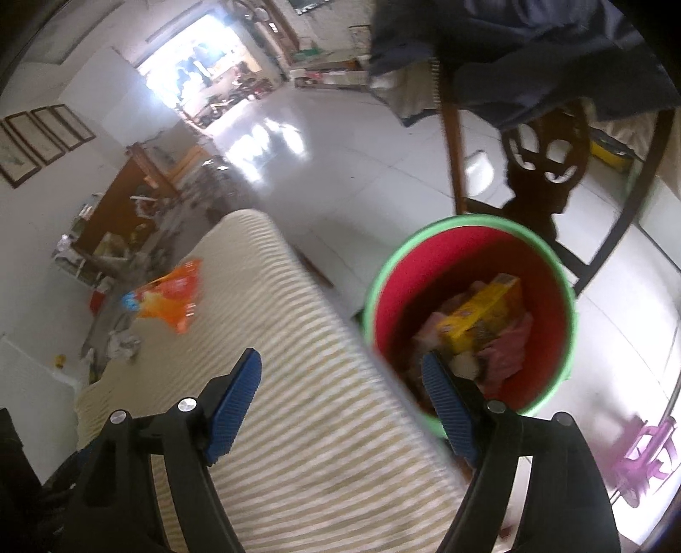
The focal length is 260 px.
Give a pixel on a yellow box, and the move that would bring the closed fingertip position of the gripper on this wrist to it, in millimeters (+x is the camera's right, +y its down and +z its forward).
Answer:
(485, 310), offset (180, -7, 164)

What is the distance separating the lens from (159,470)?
22.1 cm

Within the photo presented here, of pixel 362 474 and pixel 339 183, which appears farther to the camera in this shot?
pixel 339 183

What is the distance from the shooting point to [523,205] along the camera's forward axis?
0.386 meters

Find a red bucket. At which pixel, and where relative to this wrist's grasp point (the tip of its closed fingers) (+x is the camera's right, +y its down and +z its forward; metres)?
[549,272], offset (0.234, -0.053, 0.098)

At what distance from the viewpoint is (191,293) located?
301 millimetres

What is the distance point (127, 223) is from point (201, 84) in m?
4.939

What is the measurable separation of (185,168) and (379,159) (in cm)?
142.3

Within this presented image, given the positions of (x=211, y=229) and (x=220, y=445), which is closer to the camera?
(x=220, y=445)

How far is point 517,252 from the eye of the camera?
26.9cm

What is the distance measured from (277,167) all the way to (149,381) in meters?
2.012

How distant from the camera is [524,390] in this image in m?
0.221

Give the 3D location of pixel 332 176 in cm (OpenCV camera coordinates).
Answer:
(-5.9, -69.8, 155.5)

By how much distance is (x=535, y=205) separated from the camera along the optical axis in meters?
0.363

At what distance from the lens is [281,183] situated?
1.781 meters

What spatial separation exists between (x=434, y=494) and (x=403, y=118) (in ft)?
2.227

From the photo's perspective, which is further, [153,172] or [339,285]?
[339,285]

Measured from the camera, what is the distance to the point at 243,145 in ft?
8.608

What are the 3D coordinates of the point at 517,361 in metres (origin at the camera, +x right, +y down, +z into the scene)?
(0.223, 0.095, 0.269)
